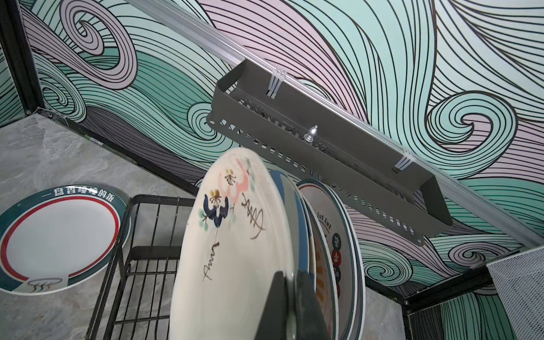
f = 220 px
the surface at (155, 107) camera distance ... 53.5cm
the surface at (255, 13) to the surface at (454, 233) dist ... 61.9cm
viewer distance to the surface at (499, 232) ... 47.5cm
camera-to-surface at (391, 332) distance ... 63.4cm
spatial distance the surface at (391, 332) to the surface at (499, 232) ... 37.5cm
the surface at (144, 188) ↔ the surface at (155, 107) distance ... 19.1cm
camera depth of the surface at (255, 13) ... 35.7cm
